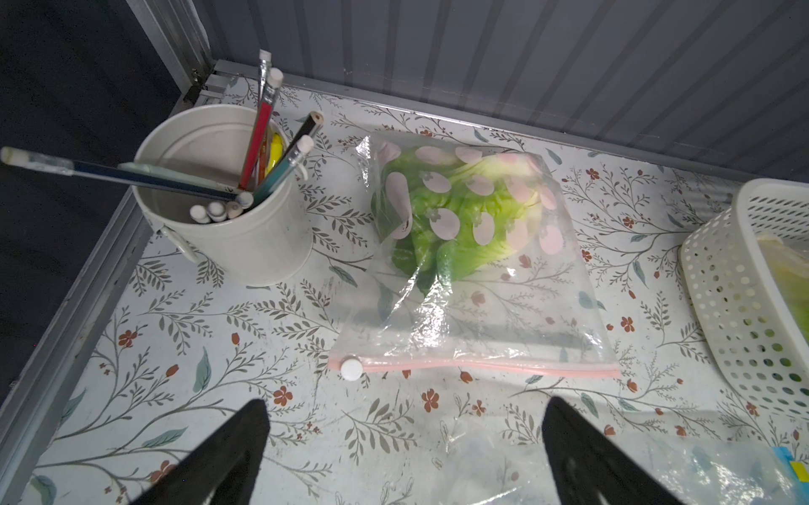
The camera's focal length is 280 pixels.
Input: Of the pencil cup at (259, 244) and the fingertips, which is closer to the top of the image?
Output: The pencil cup at (259, 244).
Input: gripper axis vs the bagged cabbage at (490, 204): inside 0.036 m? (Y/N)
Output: N.
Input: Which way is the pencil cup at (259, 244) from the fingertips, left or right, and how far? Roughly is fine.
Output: Left by 11 cm.
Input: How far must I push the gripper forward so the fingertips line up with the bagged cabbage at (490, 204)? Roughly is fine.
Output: ~16 cm.
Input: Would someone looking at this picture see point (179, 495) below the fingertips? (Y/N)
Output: Y.
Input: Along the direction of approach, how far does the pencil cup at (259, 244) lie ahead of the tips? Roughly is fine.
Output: ~13 cm.
